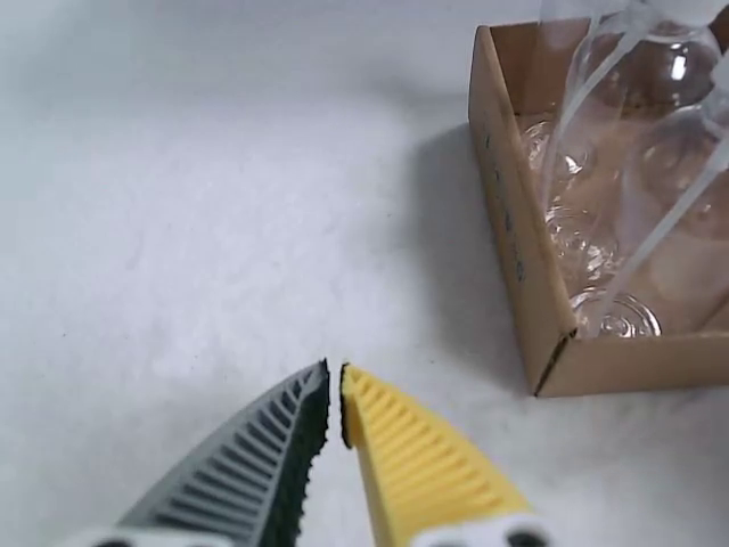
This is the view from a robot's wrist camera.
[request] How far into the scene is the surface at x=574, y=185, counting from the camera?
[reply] 0.286 meters
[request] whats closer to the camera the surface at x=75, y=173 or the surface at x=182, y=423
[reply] the surface at x=182, y=423
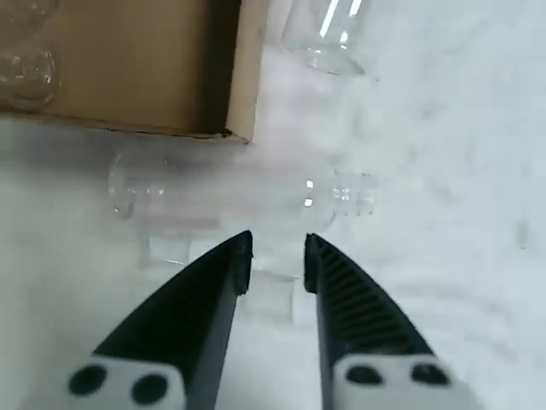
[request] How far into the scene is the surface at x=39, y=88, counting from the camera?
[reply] 0.209 meters
